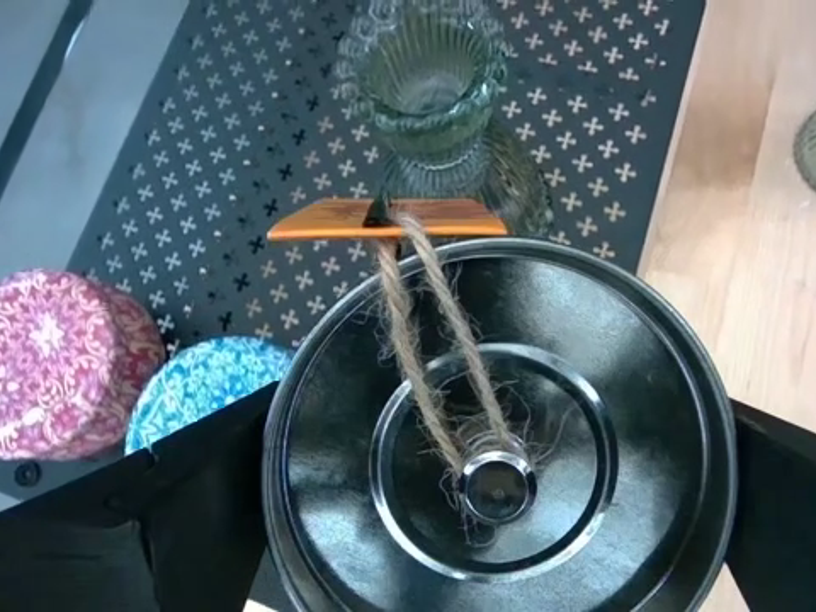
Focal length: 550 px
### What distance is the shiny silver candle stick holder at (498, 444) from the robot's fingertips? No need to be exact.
approx. 24 mm

